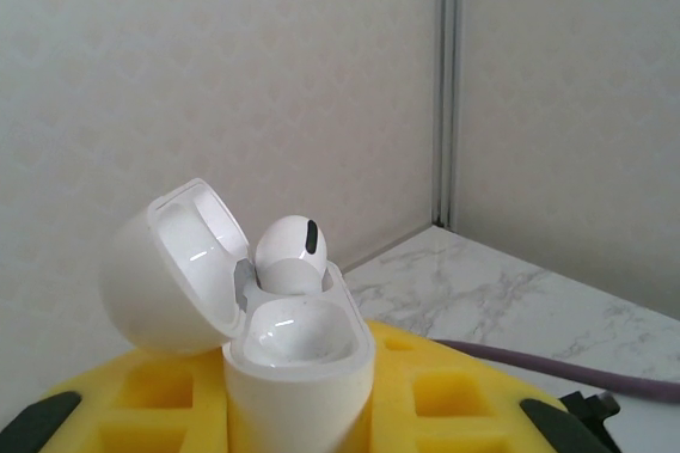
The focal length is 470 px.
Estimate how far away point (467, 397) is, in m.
0.065
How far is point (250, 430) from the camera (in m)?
0.061
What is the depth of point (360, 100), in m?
0.761
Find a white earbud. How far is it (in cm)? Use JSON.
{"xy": [291, 251], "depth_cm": 9.2}
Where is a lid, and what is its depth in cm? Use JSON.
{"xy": [166, 280], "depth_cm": 5.4}
